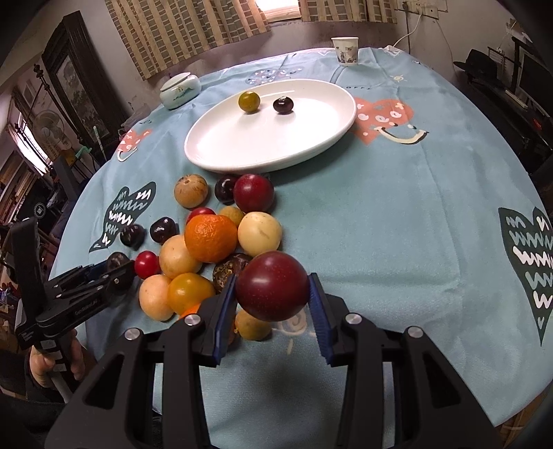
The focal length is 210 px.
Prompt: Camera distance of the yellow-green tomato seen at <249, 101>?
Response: 12.5 in

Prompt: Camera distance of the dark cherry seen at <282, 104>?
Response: 11.6 in

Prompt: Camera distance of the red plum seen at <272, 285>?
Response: 4.0 in

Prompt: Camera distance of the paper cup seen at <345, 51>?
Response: 15.0 in

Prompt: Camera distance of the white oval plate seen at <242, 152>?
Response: 10.9 in

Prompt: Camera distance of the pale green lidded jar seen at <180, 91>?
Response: 19.2 in

